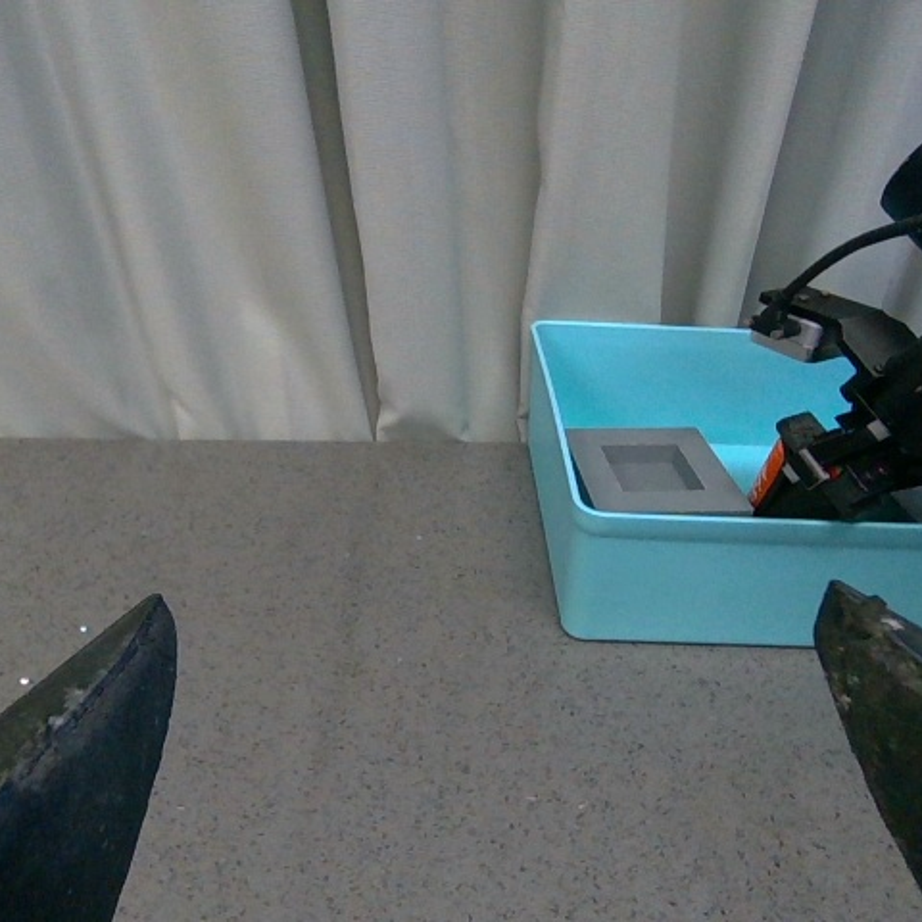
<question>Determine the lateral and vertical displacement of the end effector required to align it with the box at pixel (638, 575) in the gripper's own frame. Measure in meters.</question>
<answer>right: 0.111 m / down: 0.187 m</answer>
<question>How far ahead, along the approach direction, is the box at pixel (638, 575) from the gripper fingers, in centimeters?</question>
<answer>approx. 25.1 cm</answer>
